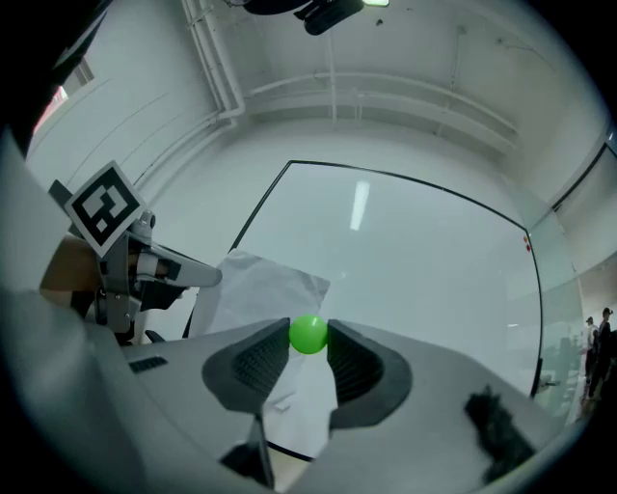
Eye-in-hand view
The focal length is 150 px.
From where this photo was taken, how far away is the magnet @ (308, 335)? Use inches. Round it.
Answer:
Somewhere near 4 in.
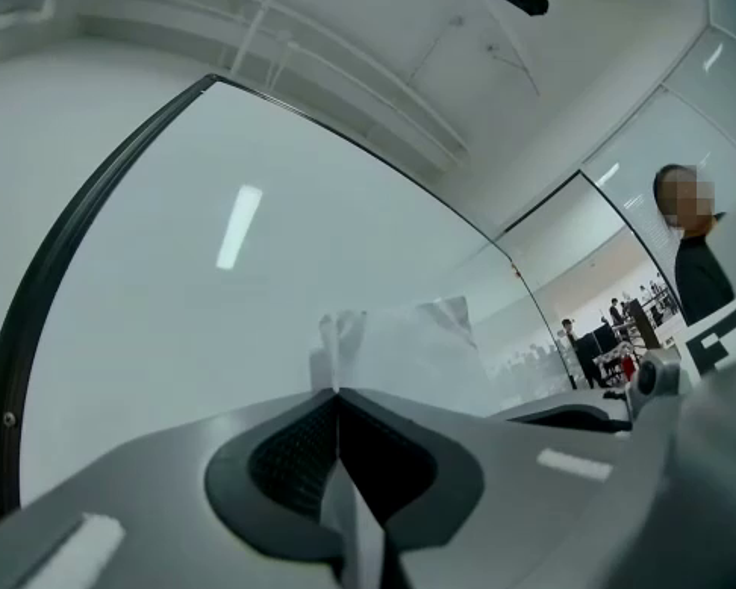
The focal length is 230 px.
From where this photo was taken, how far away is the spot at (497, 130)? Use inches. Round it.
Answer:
Somewhere near 77 in.
